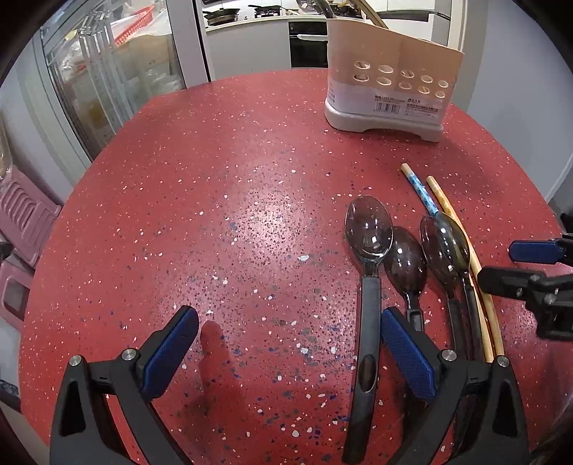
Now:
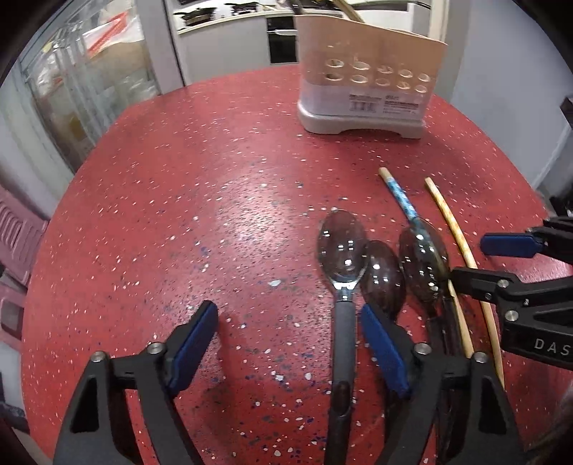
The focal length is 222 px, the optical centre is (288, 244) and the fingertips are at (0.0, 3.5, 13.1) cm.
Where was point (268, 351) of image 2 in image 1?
[294, 323]
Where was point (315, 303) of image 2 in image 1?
[342, 278]
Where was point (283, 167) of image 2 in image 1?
[311, 156]
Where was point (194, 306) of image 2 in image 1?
[219, 277]
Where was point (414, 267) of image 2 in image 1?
[434, 253]
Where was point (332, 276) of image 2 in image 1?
[359, 253]
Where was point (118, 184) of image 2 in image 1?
[143, 165]
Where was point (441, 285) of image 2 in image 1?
[462, 275]
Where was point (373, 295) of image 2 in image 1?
[396, 276]
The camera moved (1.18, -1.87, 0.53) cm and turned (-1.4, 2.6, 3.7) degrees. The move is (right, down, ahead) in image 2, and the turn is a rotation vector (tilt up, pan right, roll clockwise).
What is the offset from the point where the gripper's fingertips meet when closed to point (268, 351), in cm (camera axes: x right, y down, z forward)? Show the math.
In image 1: (294, 323)
Lens distortion: too large to triangulate
Depth: about 11.2 cm
Right of the camera: about -1.2 cm
Down from the camera: about 5.9 cm
Offset = (right, down, depth) - fingertips = (-1.2, 5.9, 11.2) - (0.0, 3.5, 13.1) = (-1.2, 2.4, -1.9) cm
Between the fingers? no
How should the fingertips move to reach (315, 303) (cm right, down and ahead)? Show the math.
In image 1: (342, 278)
Lens distortion: small
With the camera's turn undone = (342, 278) rotated by (1.4, -2.6, -3.7) degrees = (333, 269)
Disparity in y = 269 - 303 = -34 px
Pixels from centre = 269 - 244 = 25 px
Depth = (focal length * move down - pixels from centre * move ahead) / disparity = (222 * (-1.87) - 25 * 0.53) / (-34) = (-415.14 - 13.25) / (-34) = -428.39 / (-34) = 12.6 cm
Right of the camera = (x - centre x) * depth / focal length = (315 - 288) * 12.6 / 222 = 1.5 cm
Down from the camera = (y - centre y) * depth / focal length = (303 - 244) * 12.6 / 222 = 3.3 cm
Offset = (right, down, depth) - fingertips = (1.5, 3.3, 12.6) - (0.0, 3.5, 13.1) = (1.5, -0.2, -0.5) cm
Between the fingers? yes
